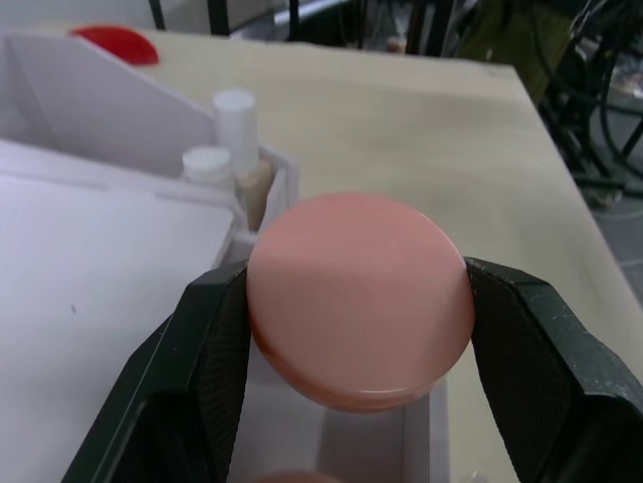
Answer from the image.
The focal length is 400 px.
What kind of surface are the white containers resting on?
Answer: They are resting on a pale cream tabletop.
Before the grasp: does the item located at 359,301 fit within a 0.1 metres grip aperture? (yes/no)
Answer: Yes.
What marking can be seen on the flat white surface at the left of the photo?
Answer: There is a small dark speck on it.
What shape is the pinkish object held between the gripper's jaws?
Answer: It is rounded, with a smooth, nearly oval outline.
